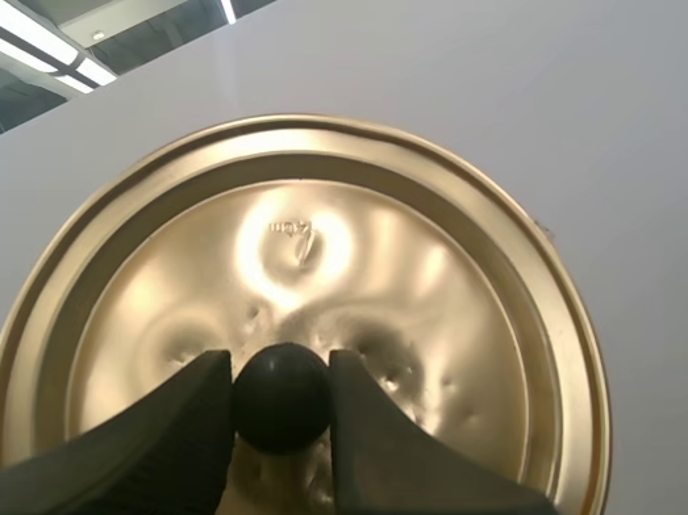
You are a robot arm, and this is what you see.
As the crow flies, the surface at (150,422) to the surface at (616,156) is seventeen centimetres.
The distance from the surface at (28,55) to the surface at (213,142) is thirty-nine centimetres.
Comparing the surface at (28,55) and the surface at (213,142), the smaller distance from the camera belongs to the surface at (213,142).
